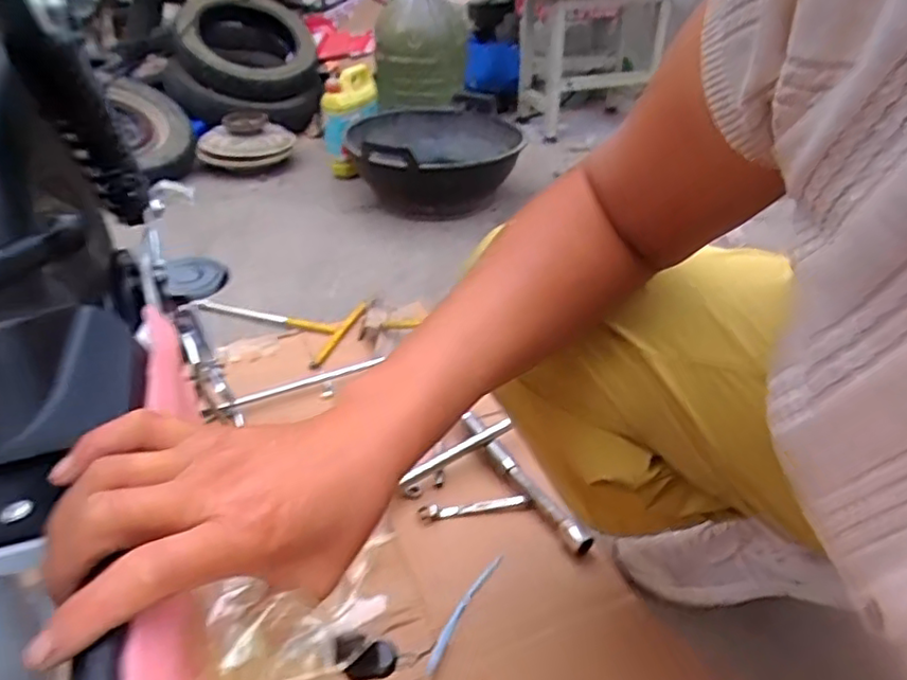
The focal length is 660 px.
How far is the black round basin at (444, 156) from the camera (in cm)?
141.0
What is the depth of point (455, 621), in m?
0.64
